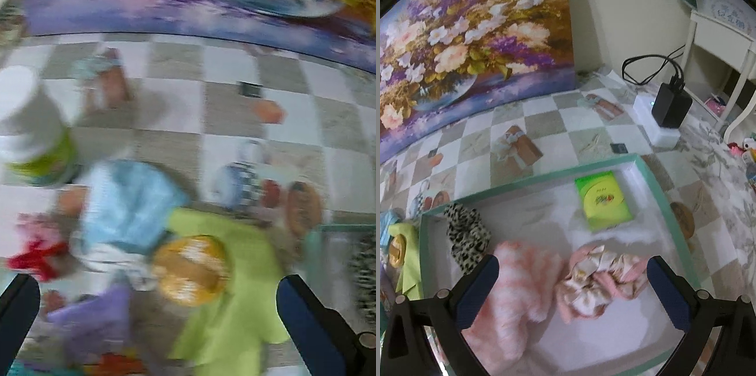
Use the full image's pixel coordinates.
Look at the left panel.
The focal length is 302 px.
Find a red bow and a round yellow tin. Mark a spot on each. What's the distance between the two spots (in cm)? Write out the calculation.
Red bow: at (35, 258), depth ≈ 21.5 cm
Round yellow tin: at (190, 264), depth ≈ 21.1 cm
Difference in the image plane ≈ 11.7 cm
Depth difference = 21.5 − 21.1 = 0.4 cm
Straight-line distance = √(difference in the image plane² + depth difference²) = √(11.7² + 0.4²) = 11.7 cm
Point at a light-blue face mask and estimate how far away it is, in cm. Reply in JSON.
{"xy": [131, 208], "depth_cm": 22.8}
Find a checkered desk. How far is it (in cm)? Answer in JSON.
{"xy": [328, 112], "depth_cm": 28.6}
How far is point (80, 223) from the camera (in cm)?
24.5
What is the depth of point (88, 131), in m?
0.28
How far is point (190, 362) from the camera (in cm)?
19.9
